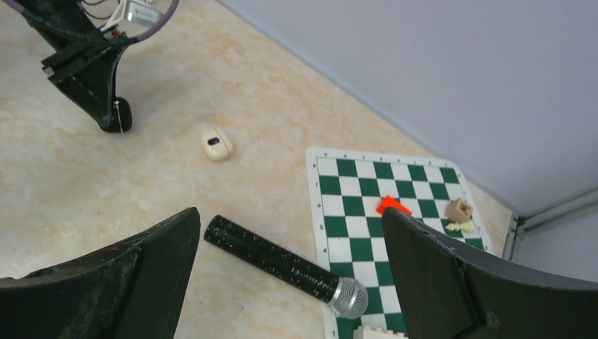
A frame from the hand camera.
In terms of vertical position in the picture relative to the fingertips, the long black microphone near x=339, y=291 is further down.
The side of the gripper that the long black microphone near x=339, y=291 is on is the right.
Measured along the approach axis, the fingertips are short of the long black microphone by 54 mm.
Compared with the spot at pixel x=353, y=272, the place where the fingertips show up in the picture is higher.
